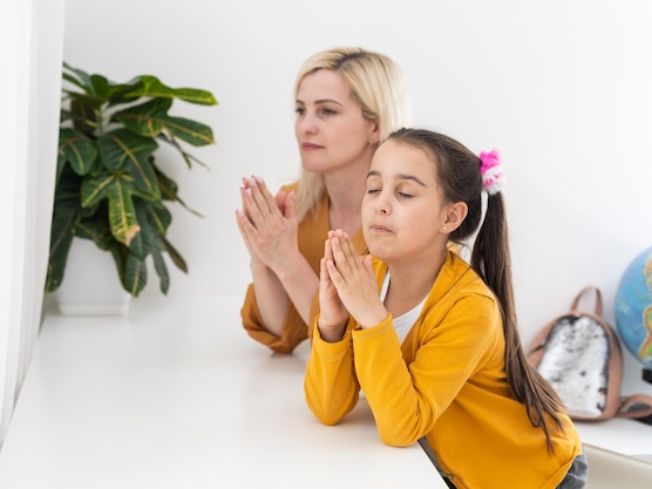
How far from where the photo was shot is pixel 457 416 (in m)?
1.50

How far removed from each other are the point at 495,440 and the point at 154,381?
638 mm

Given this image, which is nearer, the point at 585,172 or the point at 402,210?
the point at 402,210

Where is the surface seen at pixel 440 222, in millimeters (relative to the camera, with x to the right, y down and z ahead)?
(178, -35, 1503)

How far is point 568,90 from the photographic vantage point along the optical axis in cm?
301

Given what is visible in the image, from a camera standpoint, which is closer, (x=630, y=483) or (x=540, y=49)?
(x=630, y=483)

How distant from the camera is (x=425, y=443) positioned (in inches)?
59.7

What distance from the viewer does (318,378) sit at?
57.9 inches

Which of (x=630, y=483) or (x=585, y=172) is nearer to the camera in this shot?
(x=630, y=483)

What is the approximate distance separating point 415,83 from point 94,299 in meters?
1.16

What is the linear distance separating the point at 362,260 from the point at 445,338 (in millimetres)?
165

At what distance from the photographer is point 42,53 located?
182 centimetres

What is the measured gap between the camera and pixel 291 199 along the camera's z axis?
6.48ft

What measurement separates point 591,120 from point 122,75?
1.45 metres

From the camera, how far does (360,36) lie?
2873mm

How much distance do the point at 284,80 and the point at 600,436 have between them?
1.39 metres

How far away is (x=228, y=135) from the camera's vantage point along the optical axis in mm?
2825

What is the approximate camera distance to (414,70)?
115 inches

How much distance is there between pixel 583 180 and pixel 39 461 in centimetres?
219

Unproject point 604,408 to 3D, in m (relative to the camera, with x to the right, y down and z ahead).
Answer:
(0.84, 0.49, 2.91)

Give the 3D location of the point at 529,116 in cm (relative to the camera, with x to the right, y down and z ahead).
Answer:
(63, -40, 300)
